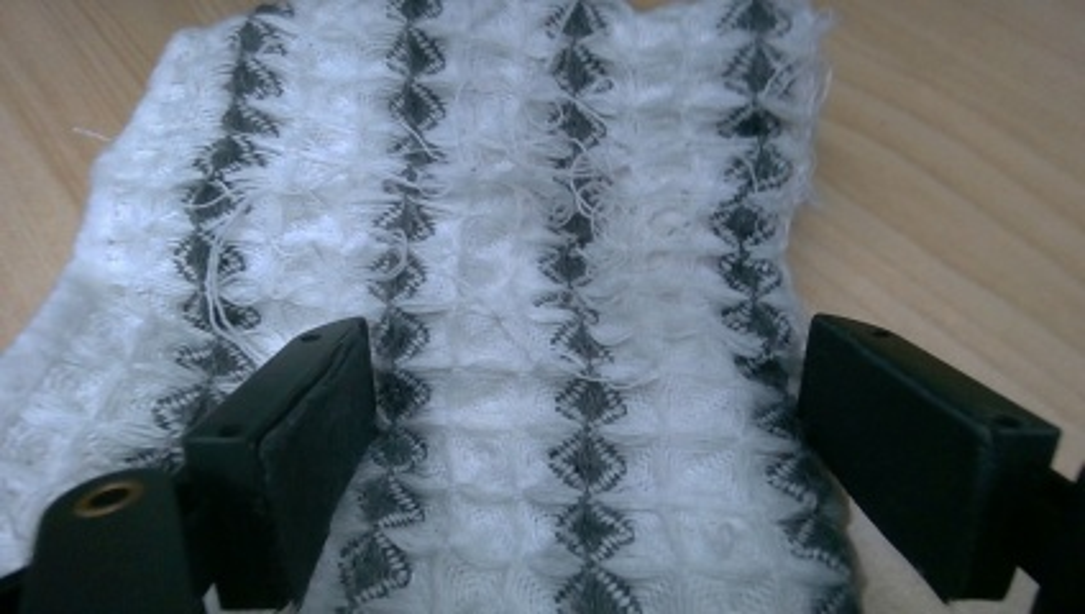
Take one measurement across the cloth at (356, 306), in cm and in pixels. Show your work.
True span: about 13.3 cm
Edge pixels: (44, 306), (797, 306)
Apparent span = 797 - 44 = 753 px
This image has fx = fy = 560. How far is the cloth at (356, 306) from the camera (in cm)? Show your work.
Distance = focal length * true span / apparent span = 560 * 13.3 / 753 = 9.9 cm
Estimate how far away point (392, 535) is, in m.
0.083
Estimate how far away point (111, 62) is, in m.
0.150
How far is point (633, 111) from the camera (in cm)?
11.3
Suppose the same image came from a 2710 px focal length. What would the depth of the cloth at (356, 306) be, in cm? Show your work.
Distance = focal length * true span / apparent span = 2710 * 13.3 / 753 = 47.9 cm
